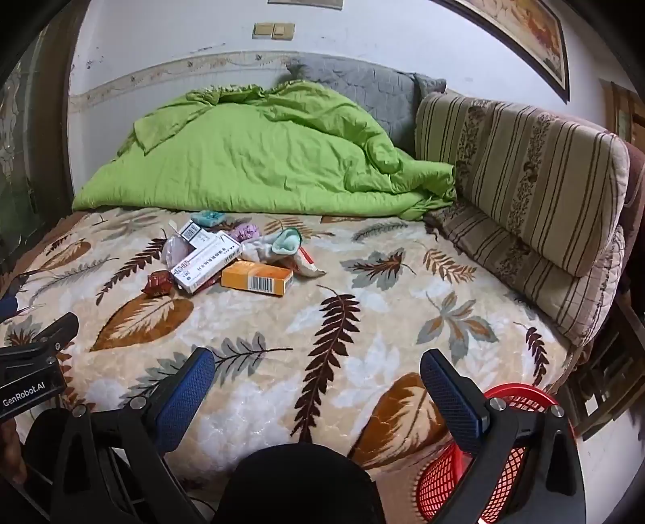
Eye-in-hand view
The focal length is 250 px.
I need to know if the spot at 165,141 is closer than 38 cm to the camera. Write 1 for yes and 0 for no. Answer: 0
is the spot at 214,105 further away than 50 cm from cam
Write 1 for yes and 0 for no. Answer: 1
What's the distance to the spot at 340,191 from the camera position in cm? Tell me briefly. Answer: Along the camera's viewing axis, the spot at 340,191 is 71.6 cm out.
